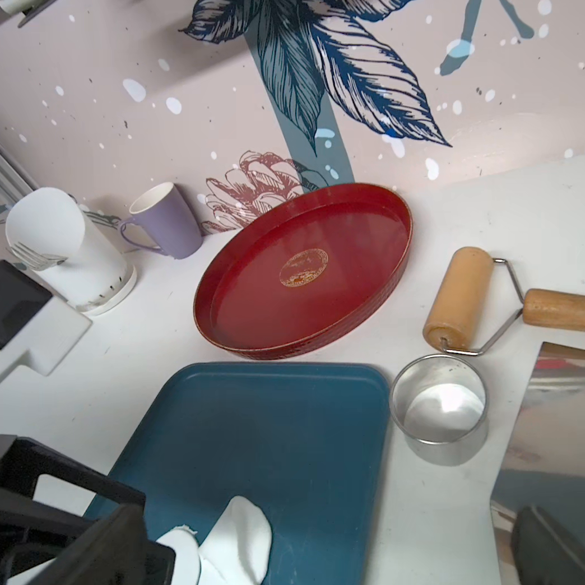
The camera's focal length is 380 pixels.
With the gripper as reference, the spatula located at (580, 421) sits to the right.
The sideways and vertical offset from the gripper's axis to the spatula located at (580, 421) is 0.172 m right and 0.092 m down.
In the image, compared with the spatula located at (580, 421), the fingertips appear lower.
